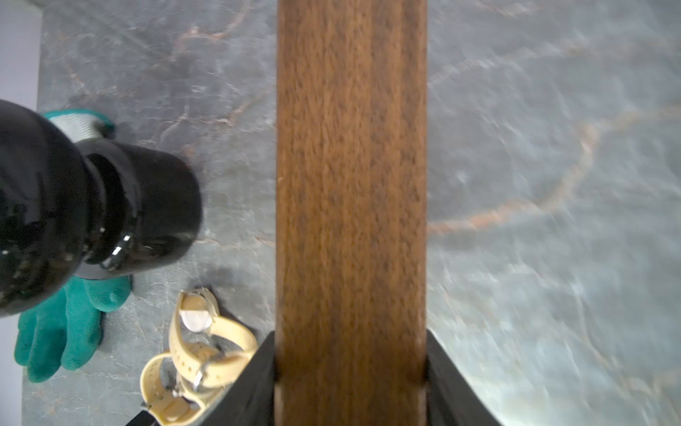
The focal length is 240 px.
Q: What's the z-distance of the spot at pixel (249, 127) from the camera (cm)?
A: It's 18.5cm away.
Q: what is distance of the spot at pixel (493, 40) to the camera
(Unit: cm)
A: Looks like 13.9cm.
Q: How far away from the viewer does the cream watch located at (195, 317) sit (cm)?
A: Roughly 18.7cm.
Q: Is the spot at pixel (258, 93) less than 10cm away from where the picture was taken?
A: No.
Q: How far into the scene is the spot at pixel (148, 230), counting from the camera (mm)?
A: It's roughly 163mm from the lens.
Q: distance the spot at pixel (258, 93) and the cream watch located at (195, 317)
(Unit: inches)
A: roughly 6.7in
